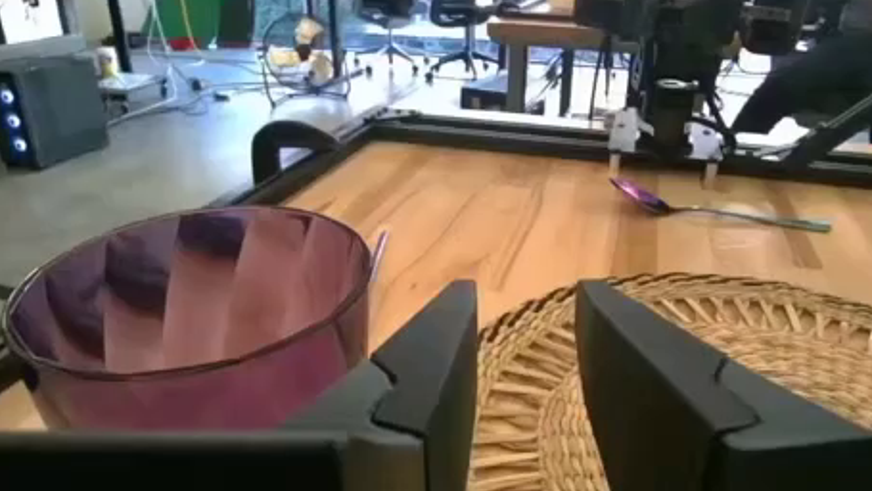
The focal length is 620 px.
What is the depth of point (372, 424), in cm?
5.9
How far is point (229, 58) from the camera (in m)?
5.207
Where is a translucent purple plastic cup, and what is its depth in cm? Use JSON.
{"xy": [186, 328], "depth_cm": 20.0}
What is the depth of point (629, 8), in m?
0.532
